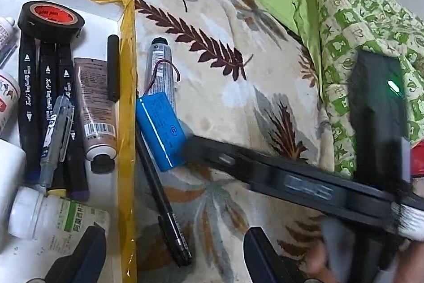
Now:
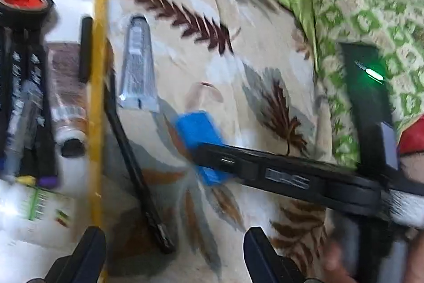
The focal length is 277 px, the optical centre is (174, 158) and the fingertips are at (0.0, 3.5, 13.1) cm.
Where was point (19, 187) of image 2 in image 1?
[54, 199]
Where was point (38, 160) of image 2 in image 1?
[70, 173]
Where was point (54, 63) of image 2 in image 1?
[83, 78]
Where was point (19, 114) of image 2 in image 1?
[52, 127]
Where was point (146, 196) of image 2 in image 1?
[167, 213]
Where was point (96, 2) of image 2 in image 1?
[123, 22]
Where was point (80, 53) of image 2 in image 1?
[108, 70]
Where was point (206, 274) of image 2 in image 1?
out of view
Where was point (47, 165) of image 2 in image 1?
[78, 178]
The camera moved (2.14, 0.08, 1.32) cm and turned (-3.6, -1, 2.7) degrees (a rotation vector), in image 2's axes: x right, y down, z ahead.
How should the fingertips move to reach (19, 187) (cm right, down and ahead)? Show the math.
In image 1: (54, 199)
Lens distortion: too large to triangulate
Estimated depth ≈ 13.5 cm
Right of the camera ≈ -8.6 cm
Down from the camera ≈ 1.6 cm
From the fingertips = (right, down, depth) - fingertips = (-8.6, 1.6, 13.5) - (0.0, 3.5, 13.1) = (-8.6, -1.9, 0.4) cm
Would closing now pinch that exact spot? no
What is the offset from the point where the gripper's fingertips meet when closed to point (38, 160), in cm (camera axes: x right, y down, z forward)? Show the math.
In image 1: (70, 173)
Lens distortion: too large to triangulate
Estimated depth ≈ 16.2 cm
Right of the camera ≈ -8.7 cm
Down from the camera ≈ 0.1 cm
From the fingertips = (right, down, depth) - fingertips = (-8.7, 0.1, 16.2) - (0.0, 3.5, 13.1) = (-8.7, -3.4, 3.1) cm
Would closing now pinch that exact spot? no
